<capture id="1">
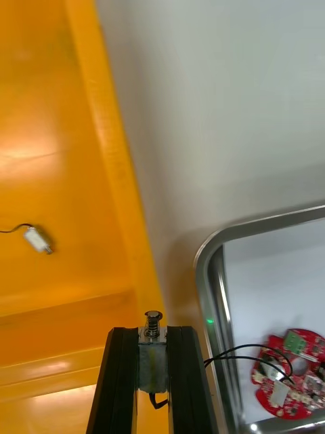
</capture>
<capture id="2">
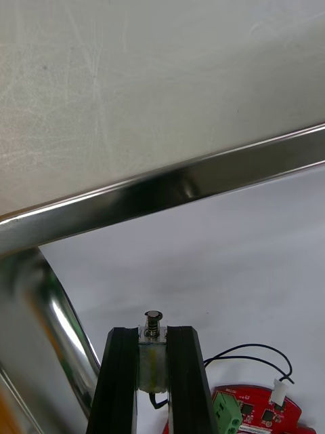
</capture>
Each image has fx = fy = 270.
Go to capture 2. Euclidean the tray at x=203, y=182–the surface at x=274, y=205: 4.9 centimeters
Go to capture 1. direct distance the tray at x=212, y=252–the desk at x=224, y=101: 12.4 centimeters
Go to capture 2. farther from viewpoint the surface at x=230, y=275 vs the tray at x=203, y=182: The surface at x=230, y=275
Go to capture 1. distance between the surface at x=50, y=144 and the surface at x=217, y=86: 14.6 centimeters
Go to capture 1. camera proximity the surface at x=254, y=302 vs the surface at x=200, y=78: The surface at x=200, y=78
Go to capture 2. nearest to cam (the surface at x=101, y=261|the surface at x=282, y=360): The surface at x=101, y=261
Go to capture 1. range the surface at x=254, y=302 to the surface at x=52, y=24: 29.6 centimeters
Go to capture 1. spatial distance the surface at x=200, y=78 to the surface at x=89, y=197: 13.6 centimeters
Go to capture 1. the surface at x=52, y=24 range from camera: 20.5 centimeters
